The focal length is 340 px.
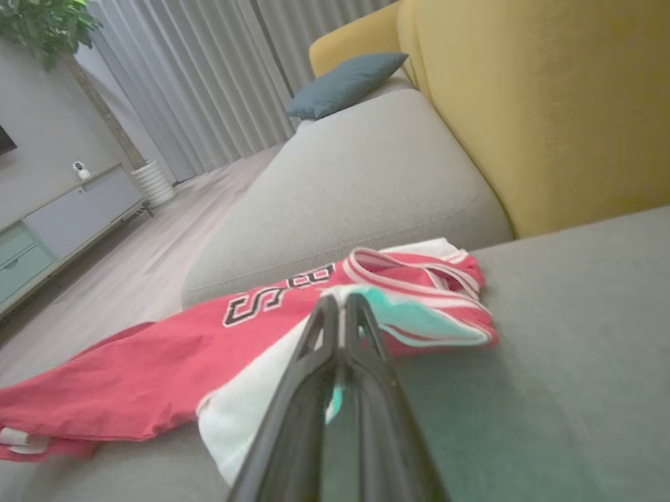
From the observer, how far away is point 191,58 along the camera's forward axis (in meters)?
3.456

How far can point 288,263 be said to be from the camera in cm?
53.5

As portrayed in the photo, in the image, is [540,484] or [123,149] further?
[123,149]

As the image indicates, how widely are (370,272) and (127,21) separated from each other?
4275 millimetres

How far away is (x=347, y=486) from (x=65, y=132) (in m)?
3.655

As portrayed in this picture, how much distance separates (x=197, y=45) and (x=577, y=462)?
4099mm

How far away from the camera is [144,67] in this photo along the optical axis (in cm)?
353.9

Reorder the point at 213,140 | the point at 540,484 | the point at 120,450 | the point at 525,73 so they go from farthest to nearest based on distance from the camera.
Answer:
the point at 213,140, the point at 525,73, the point at 120,450, the point at 540,484

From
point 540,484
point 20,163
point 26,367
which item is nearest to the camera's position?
point 540,484

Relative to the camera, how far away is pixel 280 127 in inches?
144.88

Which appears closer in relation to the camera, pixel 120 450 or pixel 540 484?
pixel 540 484

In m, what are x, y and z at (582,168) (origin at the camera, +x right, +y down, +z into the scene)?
(0.261, -0.087, 0.364)

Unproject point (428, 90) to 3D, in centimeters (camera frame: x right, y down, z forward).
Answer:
(34.5, -58.7, 130.4)

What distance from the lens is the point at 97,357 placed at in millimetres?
295

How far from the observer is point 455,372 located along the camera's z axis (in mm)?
203

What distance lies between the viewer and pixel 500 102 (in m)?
0.429

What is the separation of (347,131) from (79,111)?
313.6 centimetres

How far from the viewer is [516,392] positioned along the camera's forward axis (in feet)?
0.586

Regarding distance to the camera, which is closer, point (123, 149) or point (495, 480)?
point (495, 480)

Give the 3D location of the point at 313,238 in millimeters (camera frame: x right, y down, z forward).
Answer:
(-33, -18, 539)

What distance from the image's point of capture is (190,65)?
3487 mm

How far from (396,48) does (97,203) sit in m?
2.402

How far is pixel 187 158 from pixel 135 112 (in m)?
0.665
